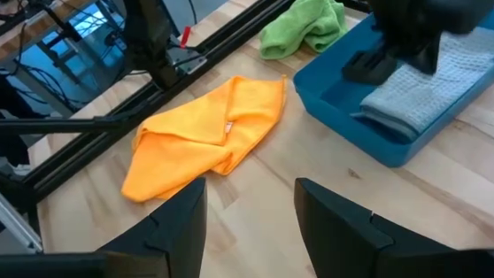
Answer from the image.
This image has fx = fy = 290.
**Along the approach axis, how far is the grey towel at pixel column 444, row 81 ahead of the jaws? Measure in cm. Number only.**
28

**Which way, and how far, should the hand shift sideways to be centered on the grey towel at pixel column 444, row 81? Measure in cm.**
27 to the right

